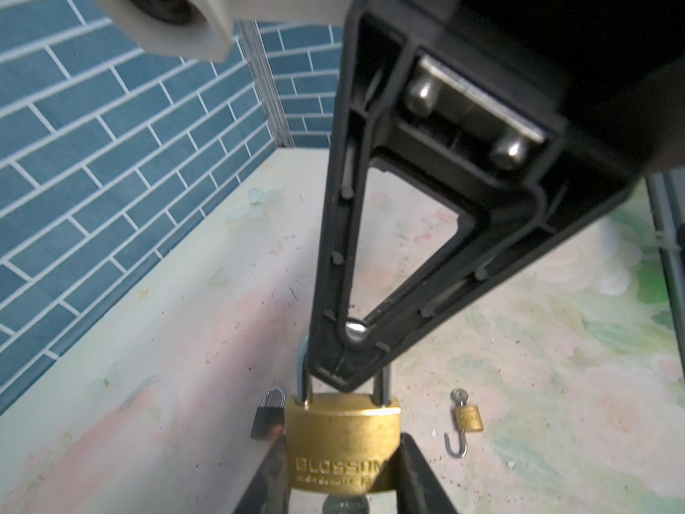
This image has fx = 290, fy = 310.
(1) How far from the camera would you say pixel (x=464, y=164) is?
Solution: 65 mm
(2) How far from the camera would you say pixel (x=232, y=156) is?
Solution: 681 mm
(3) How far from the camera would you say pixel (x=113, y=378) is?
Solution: 376 mm
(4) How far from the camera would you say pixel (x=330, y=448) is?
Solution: 81 mm
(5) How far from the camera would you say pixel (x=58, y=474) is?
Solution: 301 mm
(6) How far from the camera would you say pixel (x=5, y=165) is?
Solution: 376 mm
